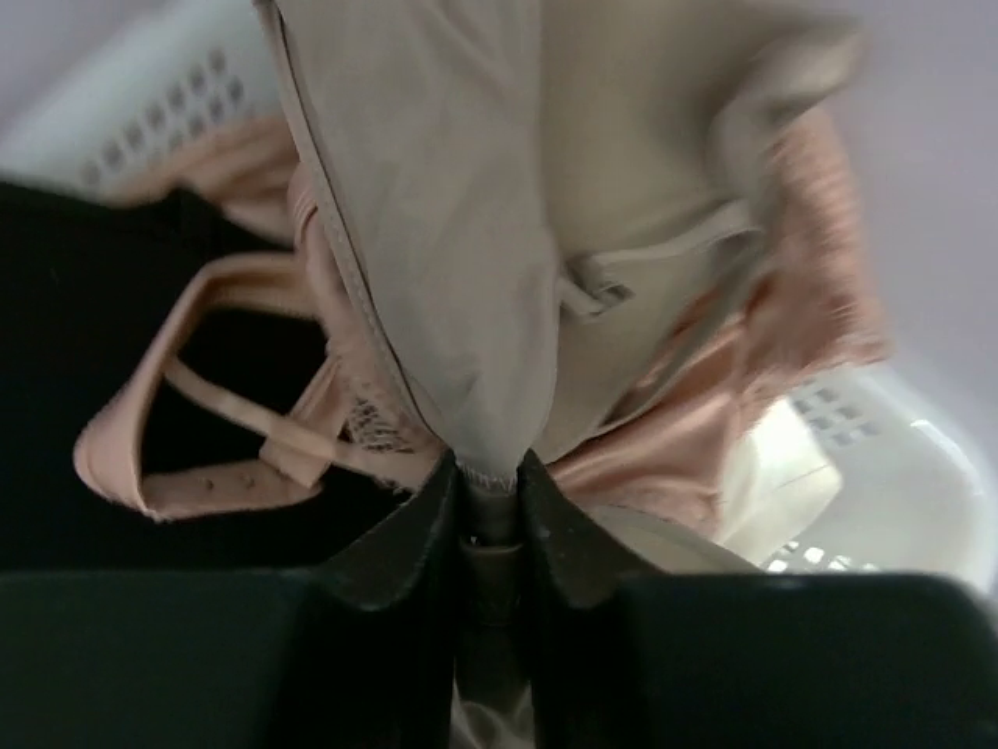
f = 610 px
**Question:** What's the depth of the tan bra located at (x=452, y=203) in this frame?
**Answer:** 10.8cm

**Question:** Which way should I jog the tool to line it up with the black garment located at (x=63, y=311), left or right?
**Answer:** left

**Question:** Work out how far the gripper fingertips are from the pale pink bra located at (x=234, y=489).
**Answer:** 6.7cm

**Question:** In the direction the gripper is pointing, how far off is the black garment located at (x=63, y=311)?
**Answer:** 3.9cm

**Question:** how far left-right is the tan bra located at (x=452, y=203) relative to the hand
**Answer:** left 0.6cm

